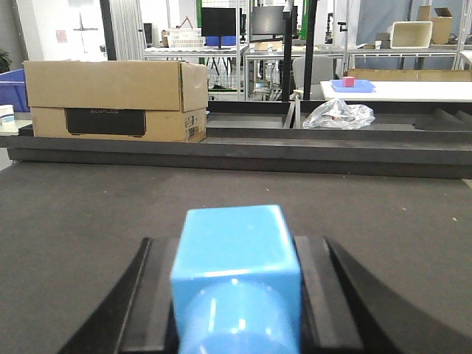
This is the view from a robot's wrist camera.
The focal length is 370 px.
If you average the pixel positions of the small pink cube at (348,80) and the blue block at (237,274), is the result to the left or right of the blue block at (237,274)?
Right.
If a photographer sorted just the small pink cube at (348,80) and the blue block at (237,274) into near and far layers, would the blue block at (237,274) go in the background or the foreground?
The foreground.
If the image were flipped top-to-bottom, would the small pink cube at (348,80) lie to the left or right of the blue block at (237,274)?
Right.
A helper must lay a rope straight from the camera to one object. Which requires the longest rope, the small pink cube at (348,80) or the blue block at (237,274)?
The small pink cube.
